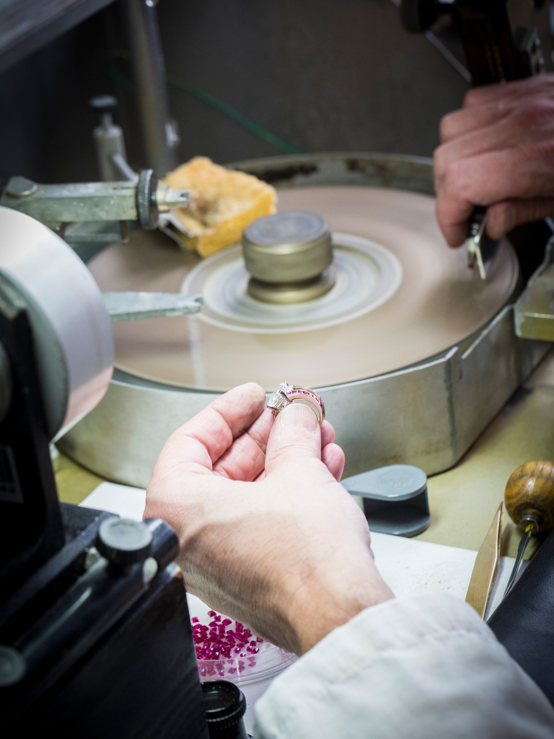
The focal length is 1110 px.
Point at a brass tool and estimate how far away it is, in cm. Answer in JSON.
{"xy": [486, 567], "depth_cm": 65.3}
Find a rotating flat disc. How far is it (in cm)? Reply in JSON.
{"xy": [326, 326], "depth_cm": 81.4}
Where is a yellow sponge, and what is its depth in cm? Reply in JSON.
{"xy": [218, 204], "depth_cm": 93.2}
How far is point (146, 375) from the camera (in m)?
0.762
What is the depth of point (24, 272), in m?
0.475
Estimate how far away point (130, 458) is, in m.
0.743
